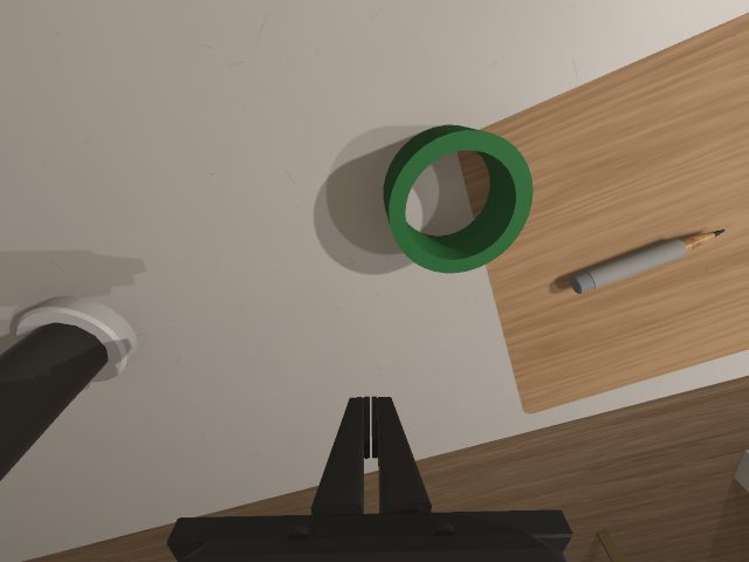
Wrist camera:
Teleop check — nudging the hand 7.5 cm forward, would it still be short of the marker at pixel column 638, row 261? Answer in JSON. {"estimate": true}
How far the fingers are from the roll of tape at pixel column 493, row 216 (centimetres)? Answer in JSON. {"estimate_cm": 18.5}
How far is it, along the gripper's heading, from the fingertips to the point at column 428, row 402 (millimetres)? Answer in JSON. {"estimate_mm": 183}
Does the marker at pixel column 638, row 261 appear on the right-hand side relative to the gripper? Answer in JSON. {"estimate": true}
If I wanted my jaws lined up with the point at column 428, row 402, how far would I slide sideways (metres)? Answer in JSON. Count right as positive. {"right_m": 0.071}
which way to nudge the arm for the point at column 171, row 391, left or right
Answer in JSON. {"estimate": "left"}
